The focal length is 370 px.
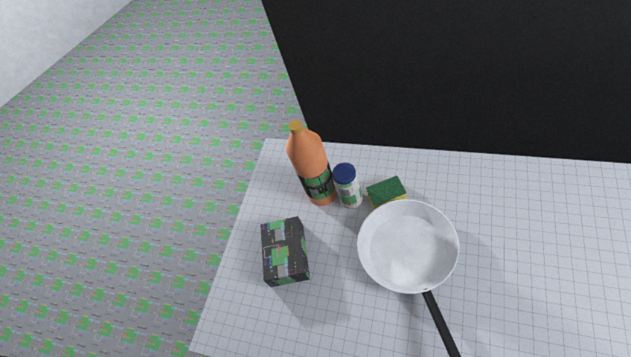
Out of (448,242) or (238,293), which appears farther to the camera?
(238,293)

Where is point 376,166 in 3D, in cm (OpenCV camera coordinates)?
(17.8, -3.4, 108.4)

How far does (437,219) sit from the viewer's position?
939 millimetres

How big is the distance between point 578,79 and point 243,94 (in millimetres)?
2076

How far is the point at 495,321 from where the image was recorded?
817mm

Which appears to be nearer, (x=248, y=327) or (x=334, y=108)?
(x=248, y=327)

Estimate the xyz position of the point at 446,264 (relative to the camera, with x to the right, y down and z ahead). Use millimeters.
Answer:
(311, 205, 889)

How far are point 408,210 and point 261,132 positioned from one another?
1654mm

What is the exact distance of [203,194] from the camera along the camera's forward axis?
230.4 cm

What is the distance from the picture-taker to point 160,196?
7.768 feet

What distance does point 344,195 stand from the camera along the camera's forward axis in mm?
967

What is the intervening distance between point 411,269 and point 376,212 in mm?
165

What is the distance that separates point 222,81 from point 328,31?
1823mm

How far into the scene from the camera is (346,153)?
44.55 inches

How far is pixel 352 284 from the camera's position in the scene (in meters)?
0.93

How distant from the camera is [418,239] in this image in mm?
944

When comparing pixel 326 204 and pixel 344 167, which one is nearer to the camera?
pixel 344 167

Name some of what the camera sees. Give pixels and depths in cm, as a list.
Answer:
- pan [411, 253]: 93.0 cm
- bottle [310, 163]: 87.6 cm
- sponge [386, 192]: 99.2 cm
- box [284, 252]: 94.1 cm
